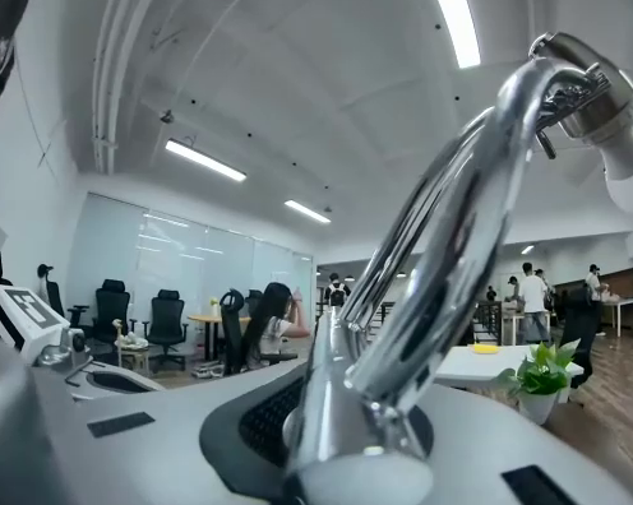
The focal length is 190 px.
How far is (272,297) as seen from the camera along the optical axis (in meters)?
1.279

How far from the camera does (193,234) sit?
3038mm

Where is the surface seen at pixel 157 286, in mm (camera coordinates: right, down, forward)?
(-2438, 487, 2492)

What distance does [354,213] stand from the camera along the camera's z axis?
4841 millimetres

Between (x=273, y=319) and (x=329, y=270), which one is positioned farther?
(x=329, y=270)

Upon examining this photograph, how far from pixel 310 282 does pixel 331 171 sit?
2675 millimetres

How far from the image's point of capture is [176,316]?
244.6cm

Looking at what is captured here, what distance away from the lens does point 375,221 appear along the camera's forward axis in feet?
15.015

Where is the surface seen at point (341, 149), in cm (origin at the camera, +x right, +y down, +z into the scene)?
(40.4, -175.1, 305.8)

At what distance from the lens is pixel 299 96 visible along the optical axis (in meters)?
2.185

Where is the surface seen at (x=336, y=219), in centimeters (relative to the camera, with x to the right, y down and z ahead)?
(51.2, -85.5, 499.1)

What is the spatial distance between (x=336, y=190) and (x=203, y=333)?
3.794m

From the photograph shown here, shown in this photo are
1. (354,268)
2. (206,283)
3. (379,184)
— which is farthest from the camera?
(354,268)

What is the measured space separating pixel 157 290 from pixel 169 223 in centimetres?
106.9

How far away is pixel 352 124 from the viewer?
2551 millimetres

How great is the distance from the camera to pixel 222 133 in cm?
261.3

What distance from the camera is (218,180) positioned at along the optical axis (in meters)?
3.438

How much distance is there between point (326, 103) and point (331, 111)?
13.9cm

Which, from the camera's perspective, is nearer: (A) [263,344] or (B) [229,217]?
(A) [263,344]

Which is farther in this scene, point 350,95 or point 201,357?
point 201,357

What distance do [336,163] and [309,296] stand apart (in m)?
3.116

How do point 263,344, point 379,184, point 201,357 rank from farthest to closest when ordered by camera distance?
point 379,184
point 201,357
point 263,344

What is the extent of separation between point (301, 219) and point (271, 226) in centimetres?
91.0
